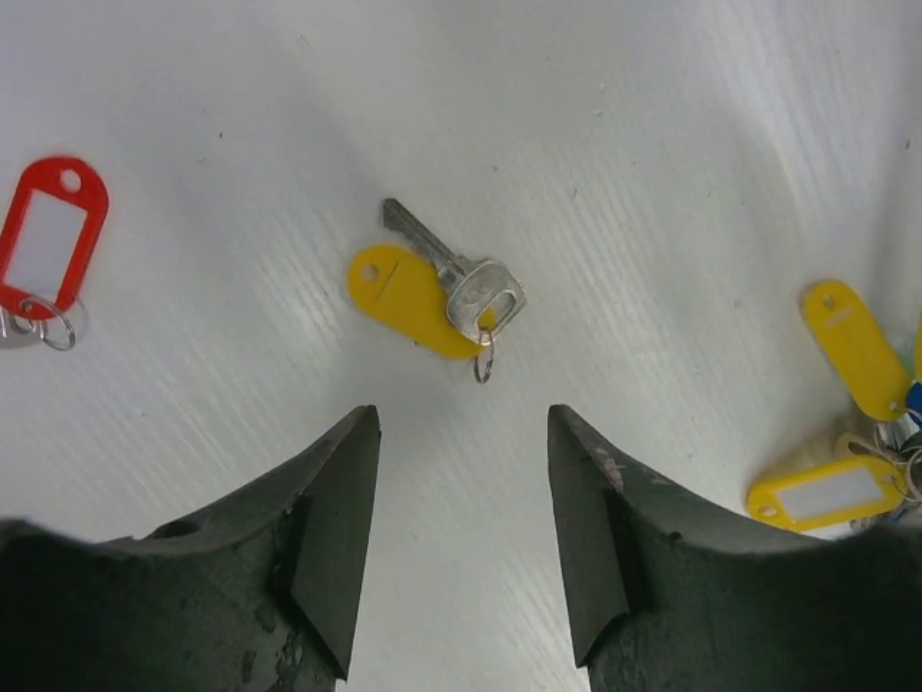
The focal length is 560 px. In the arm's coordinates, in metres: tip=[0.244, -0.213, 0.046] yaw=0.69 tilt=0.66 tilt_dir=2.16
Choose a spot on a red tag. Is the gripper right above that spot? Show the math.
Red tag: pixel (59, 208)
Going straight down, the gripper lands at: (454, 381)
Gap right in the image ≈ -0.111 m
Gap up in the image ≈ 0.056 m
Image right, in the arm's axes = (cos(yaw), sin(yaw)) = (cos(0.69), sin(0.69)) = (0.771, 0.637)
Image up, in the arm's axes = (-sin(yaw), cos(yaw)) = (-0.637, 0.771)
Move = gap right * image right + gap up * image up = -0.111 * (0.771, 0.637) + 0.056 * (-0.637, 0.771) = (-0.121, -0.028) m
New position = tip + move = (0.244, -0.213) + (-0.121, -0.028) = (0.123, -0.241) m
Length of the move = sqrt((-0.121)^2 + (-0.028)^2) = 0.124 m
Lined up (within 0.02 m)? 0.124 >= 0.02, so no
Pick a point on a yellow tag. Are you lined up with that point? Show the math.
Yellow tag: pixel (843, 325)
Going straight down, the gripper lands at: (454, 381)
Gap right in the image ≈ 0.128 m
Gap up in the image ≈ 0.016 m
Image right, in the arm's axes = (cos(yaw), sin(yaw)) = (cos(0.69), sin(0.69)) = (0.771, 0.637)
Image up, in the arm's axes = (-sin(yaw), cos(yaw)) = (-0.637, 0.771)
Move = gap right * image right + gap up * image up = 0.128 * (0.771, 0.637) + 0.016 * (-0.637, 0.771) = (0.088, 0.094) m
New position = tip + move = (0.244, -0.213) + (0.088, 0.094) = (0.332, -0.119) m
Length of the move = sqrt(0.088^2 + 0.094^2) = 0.129 m
Lined up (within 0.02 m)? 0.129 >= 0.02, so no
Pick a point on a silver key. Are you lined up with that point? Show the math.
Silver key: pixel (481, 284)
Going straight down, the gripper lands at: (454, 381)
Gap right in the image ≈ 0.009 m
Gap up in the image ≈ 0.031 m
Image right, in the arm's axes = (cos(yaw), sin(yaw)) = (cos(0.69), sin(0.69)) = (0.771, 0.637)
Image up, in the arm's axes = (-sin(yaw), cos(yaw)) = (-0.637, 0.771)
Move = gap right * image right + gap up * image up = 0.009 * (0.771, 0.637) + 0.031 * (-0.637, 0.771) = (-0.013, 0.030) m
New position = tip + move = (0.244, -0.213) + (-0.013, 0.030) = (0.231, -0.183) m
Length of the move = sqrt((-0.013)^2 + 0.030^2) = 0.033 m
Lined up (within 0.02 m)? 0.033 >= 0.02, so no
